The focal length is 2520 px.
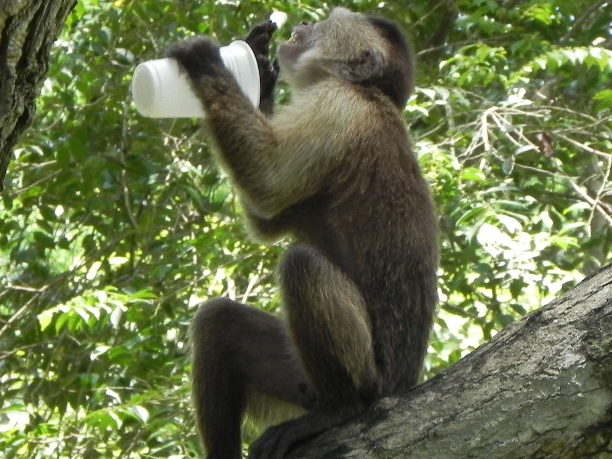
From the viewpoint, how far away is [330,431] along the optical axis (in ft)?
22.2

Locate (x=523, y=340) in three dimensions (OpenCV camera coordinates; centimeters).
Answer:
(54, 27, 621)

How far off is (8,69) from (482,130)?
7.54 metres

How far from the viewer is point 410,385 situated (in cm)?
881

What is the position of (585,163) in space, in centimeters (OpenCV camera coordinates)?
(164, -39, 1483)

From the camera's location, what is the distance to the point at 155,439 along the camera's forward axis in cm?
1170

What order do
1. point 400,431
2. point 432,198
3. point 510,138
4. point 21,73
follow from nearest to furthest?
point 21,73, point 400,431, point 432,198, point 510,138

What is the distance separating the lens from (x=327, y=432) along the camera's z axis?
6.84 meters

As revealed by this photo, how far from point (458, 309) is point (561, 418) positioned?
6986mm

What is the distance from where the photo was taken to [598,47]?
580 inches

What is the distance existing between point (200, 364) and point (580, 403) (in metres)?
3.21

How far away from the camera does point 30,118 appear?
5.23 m

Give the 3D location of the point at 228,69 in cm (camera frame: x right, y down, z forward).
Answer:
(-30, -62, 969)

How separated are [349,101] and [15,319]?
4.69 metres

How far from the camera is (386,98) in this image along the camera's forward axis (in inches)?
413

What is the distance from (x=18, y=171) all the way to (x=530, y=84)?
3.11m

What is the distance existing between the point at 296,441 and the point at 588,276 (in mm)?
1040

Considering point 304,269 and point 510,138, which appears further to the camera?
point 510,138

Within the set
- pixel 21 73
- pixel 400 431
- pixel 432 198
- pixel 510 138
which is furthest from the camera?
pixel 510 138

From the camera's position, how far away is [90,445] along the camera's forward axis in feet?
41.1

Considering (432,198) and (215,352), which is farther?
(432,198)

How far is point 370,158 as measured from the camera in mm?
9588

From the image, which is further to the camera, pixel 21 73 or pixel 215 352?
pixel 215 352
